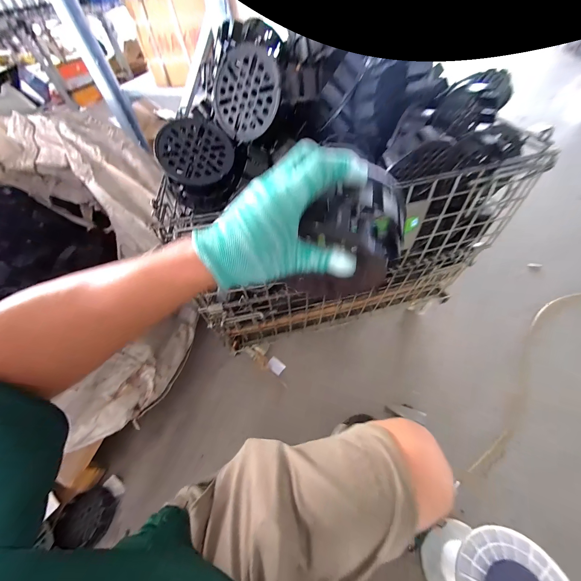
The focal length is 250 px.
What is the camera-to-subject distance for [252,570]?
28.0cm

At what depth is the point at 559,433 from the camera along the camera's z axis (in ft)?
2.102

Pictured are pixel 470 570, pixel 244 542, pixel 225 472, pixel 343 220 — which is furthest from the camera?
pixel 470 570

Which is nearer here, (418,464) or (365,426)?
(418,464)

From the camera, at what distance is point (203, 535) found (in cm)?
32.6

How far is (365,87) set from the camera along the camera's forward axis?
1.378 ft

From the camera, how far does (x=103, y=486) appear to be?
70.2 cm

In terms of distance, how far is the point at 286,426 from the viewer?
77.9 cm

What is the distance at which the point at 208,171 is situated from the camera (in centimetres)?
44.9

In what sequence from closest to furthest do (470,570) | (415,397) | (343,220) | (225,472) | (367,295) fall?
(343,220)
(225,472)
(470,570)
(367,295)
(415,397)

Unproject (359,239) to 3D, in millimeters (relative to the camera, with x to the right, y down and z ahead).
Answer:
(68, -50, 241)

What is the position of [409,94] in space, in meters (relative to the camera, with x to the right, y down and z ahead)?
(0.208, -0.343, 0.430)

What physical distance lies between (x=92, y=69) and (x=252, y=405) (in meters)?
1.351

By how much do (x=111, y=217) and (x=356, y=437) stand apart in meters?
0.904

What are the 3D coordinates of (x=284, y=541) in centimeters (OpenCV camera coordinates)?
(-0.7, 29.4, 28.8)

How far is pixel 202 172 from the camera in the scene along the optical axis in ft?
1.461

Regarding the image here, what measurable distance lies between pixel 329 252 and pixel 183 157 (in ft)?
1.211

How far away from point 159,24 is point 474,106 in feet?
3.346

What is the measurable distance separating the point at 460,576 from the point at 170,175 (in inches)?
34.64

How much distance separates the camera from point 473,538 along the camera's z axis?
1.524 feet

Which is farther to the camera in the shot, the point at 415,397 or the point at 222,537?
the point at 415,397

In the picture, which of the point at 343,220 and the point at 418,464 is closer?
the point at 343,220

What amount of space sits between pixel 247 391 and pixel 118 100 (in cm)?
124.9
